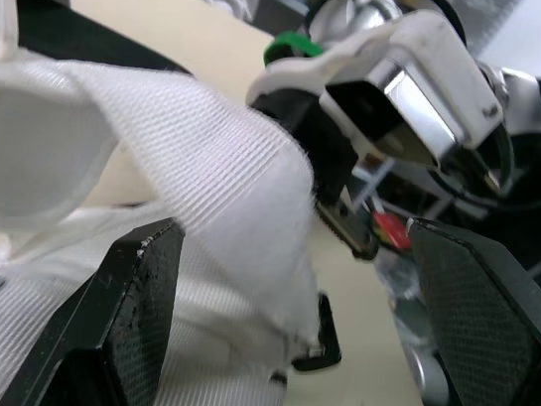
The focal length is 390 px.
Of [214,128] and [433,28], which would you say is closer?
[214,128]

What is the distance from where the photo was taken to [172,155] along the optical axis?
76mm

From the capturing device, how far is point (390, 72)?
0.375 feet

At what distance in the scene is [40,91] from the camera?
0.258 ft

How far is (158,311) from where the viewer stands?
0.079 meters

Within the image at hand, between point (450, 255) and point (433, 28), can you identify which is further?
point (433, 28)

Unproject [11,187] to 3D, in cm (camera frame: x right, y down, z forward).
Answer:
(-6.6, -0.4, 9.6)

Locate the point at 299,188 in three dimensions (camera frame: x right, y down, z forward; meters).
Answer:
(0.007, -0.004, 0.090)

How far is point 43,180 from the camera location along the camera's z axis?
10.3 centimetres

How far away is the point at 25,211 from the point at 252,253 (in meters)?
0.067

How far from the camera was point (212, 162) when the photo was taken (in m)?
0.079

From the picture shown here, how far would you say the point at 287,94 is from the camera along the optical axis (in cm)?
16.2

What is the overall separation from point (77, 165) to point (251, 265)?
0.198 feet

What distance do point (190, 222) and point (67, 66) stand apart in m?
0.041

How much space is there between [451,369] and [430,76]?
0.081m

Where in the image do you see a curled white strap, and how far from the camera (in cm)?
(141, 131), 7.5 cm

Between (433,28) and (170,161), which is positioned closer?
(170,161)

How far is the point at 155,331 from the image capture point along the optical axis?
0.076 meters
